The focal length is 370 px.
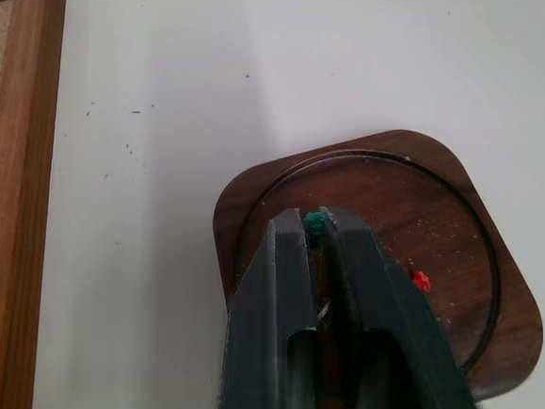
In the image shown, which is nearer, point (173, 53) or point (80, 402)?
point (80, 402)

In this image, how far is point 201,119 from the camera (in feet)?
0.56

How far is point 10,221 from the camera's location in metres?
0.14

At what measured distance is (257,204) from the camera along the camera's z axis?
0.14m

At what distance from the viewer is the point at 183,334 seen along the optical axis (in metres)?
0.13

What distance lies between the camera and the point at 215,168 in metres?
0.16

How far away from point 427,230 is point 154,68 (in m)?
0.15

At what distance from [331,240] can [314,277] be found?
14 millimetres

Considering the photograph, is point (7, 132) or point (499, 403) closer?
point (499, 403)

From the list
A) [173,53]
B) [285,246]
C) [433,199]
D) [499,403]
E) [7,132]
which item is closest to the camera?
[285,246]

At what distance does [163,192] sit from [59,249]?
0.05m

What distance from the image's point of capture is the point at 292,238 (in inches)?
3.10

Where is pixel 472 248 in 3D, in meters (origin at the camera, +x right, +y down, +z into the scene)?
(0.066, 0.014, 0.122)

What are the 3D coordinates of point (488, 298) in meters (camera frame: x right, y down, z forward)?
(0.067, 0.029, 0.115)

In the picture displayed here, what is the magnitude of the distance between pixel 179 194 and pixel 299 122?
61mm

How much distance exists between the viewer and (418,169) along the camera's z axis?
0.14m

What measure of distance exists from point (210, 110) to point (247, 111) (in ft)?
0.06

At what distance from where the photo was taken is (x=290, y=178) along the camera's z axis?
0.14m

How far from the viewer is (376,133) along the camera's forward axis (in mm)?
145

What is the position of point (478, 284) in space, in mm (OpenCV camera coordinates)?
(65, 25, 117)

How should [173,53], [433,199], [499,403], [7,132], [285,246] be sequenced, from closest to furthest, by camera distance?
[285,246]
[499,403]
[433,199]
[7,132]
[173,53]

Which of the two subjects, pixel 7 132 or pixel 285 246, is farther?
pixel 7 132

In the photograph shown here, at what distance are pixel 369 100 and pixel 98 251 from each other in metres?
0.13
